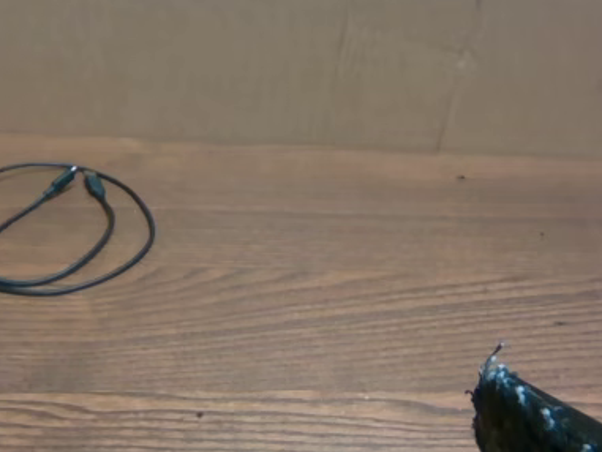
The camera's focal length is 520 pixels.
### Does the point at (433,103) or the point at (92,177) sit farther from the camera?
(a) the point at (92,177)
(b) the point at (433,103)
b

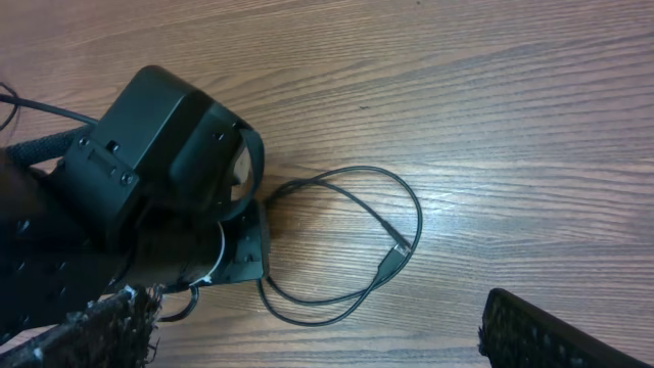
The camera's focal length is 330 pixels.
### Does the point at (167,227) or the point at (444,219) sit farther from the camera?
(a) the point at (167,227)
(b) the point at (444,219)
b

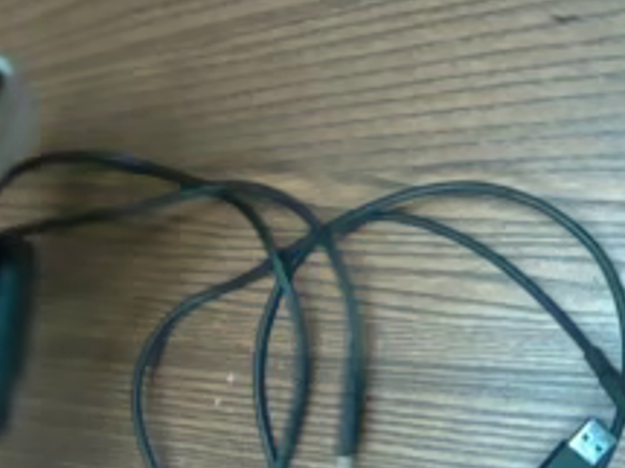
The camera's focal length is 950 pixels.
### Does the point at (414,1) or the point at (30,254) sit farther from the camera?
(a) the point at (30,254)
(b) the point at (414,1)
b

